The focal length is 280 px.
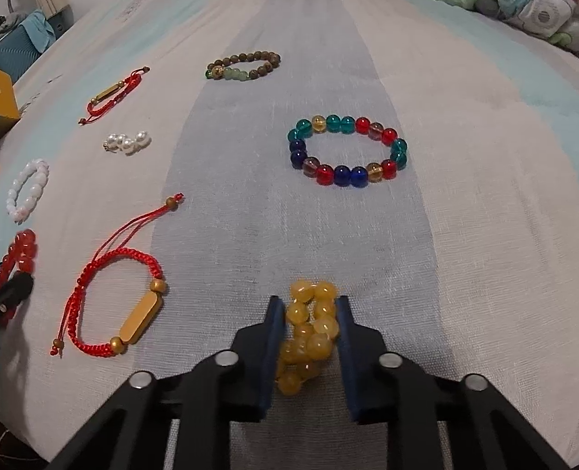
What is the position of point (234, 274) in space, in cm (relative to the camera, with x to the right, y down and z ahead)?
(-2.6, 1.8, 13.0)

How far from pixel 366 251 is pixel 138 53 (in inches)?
17.56

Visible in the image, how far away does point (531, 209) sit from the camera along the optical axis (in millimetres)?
127

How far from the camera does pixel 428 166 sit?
150 mm

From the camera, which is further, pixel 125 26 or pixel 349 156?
pixel 125 26

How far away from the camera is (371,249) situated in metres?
0.129

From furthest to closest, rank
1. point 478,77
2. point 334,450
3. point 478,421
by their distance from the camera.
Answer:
point 478,77 → point 334,450 → point 478,421

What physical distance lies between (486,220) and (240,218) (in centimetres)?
13.4

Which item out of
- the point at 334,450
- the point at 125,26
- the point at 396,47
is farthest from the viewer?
the point at 125,26

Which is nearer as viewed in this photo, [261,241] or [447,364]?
[447,364]

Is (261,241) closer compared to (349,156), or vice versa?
(261,241)

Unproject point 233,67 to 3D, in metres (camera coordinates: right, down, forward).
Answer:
(-0.054, -0.154, 0.228)

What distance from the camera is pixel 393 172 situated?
0.481ft

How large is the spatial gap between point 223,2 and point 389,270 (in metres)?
0.651

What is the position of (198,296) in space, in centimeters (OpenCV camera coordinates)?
(-4.3, 2.8, 12.6)

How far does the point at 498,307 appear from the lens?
0.105 m

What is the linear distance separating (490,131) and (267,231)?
17.7 cm

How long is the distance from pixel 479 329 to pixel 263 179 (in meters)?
0.134

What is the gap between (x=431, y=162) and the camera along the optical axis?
0.495 ft

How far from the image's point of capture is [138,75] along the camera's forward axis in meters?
0.244

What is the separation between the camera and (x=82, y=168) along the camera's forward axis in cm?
18.4

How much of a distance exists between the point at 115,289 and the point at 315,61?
23.6 cm

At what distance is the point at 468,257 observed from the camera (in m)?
0.120
